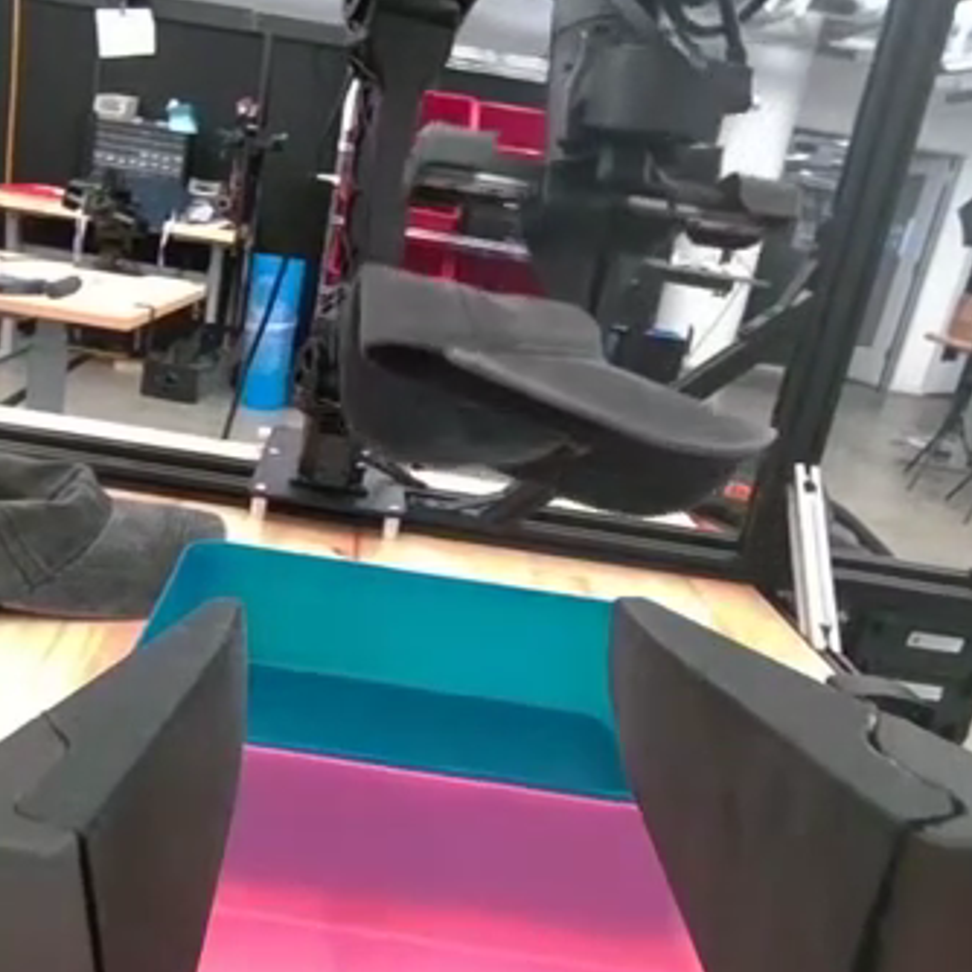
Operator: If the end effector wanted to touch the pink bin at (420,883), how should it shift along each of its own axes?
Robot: Right 1.7 centimetres, then down 20.9 centimetres, then forward 18.8 centimetres.
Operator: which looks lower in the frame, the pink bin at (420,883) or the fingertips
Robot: The pink bin at (420,883).
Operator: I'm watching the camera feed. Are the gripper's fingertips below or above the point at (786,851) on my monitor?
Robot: Above.
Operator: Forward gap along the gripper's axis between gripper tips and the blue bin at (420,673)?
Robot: Around 37.3 centimetres.
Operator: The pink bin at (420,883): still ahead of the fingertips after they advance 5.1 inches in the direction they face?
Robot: Yes.
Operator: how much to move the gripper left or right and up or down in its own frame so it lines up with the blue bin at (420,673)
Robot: Right 2.9 centimetres, then down 23.0 centimetres.
